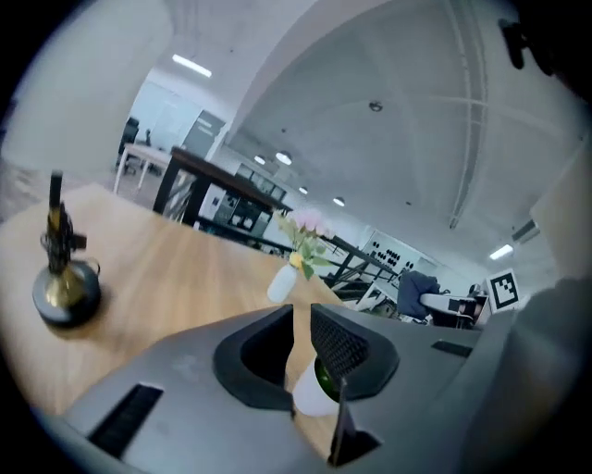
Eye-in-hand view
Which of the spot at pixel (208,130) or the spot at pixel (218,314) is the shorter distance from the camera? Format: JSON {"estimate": "spot at pixel (218,314)"}
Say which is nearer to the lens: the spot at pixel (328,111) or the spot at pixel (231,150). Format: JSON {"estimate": "spot at pixel (328,111)"}
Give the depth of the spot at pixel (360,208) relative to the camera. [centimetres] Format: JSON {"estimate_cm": 566}
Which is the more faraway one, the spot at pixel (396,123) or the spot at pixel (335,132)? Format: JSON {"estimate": "spot at pixel (335,132)"}
